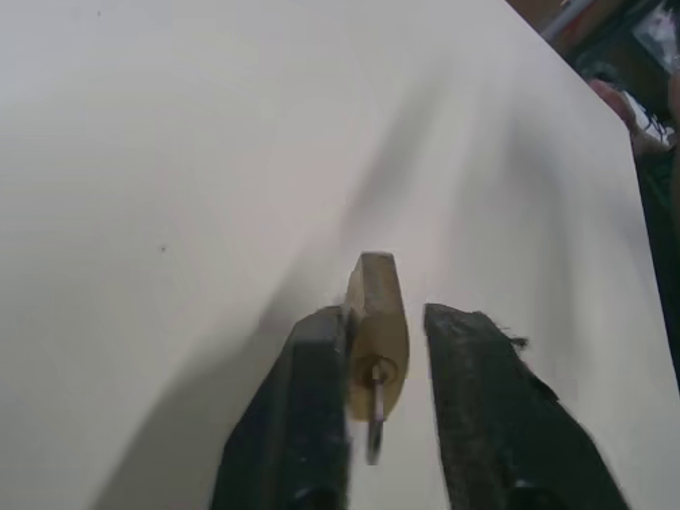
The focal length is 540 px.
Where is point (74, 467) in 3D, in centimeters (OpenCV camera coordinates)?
(-4.4, 3.5, 8.6)

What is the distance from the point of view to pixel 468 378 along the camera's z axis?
0.241 ft

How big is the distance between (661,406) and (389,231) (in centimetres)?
15.1

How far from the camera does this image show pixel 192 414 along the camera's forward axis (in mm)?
101

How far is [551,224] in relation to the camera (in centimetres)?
25.7

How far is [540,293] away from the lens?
213 millimetres

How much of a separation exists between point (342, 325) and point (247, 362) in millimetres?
30

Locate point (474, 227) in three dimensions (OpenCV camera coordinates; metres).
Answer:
(0.053, -0.011, 0.211)

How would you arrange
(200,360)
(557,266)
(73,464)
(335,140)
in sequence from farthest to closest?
(557,266), (335,140), (200,360), (73,464)

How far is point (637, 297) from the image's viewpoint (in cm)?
27.3

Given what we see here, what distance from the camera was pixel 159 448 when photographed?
9.5cm

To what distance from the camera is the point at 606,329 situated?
0.759 feet

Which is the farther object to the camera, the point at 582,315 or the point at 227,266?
the point at 582,315

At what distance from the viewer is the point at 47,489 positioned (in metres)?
0.082

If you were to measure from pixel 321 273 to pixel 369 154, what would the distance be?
65mm

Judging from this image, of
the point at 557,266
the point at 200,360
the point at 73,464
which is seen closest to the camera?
the point at 73,464

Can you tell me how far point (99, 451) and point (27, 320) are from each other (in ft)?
0.089

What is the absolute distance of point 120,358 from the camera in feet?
0.328

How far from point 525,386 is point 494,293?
0.125m

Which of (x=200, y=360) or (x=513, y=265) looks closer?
(x=200, y=360)

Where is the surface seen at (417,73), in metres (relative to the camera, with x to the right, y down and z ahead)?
(0.038, -0.089, 0.263)

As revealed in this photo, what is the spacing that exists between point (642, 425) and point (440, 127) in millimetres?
151
